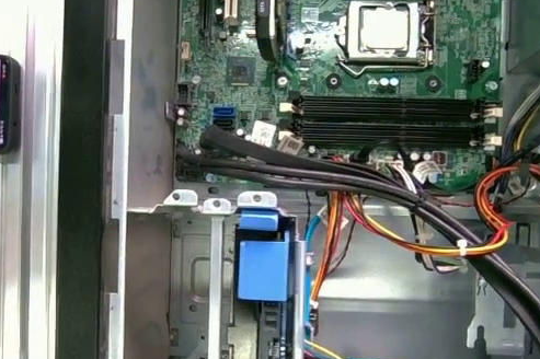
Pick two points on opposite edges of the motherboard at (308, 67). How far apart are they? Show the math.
Real span ≈ 24.5 cm
Opposite edges: (179, 67), (501, 67)
Span in pixels = 501 - 179 = 322 px
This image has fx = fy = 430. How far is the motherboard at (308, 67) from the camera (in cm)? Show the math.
Depth = focal length · real span / span in pixels = 430 · 24.5 / 322 = 32.7 cm
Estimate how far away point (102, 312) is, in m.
0.180
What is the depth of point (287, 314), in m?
0.201
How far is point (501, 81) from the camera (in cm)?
33.3
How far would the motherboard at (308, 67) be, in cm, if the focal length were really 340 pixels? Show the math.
Depth = focal length · real span / span in pixels = 340 · 24.5 / 322 = 25.9 cm
